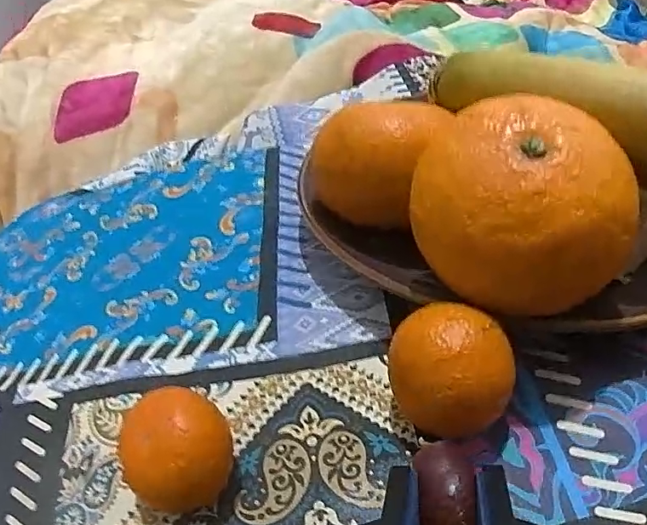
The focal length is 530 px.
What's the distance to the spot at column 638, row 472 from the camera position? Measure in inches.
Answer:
4.6
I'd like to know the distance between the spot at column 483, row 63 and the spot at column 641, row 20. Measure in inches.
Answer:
24.5
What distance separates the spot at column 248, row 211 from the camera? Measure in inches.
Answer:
9.6
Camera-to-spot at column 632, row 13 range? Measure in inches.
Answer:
23.9
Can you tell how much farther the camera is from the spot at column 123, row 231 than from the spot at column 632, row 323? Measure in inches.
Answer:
4.3
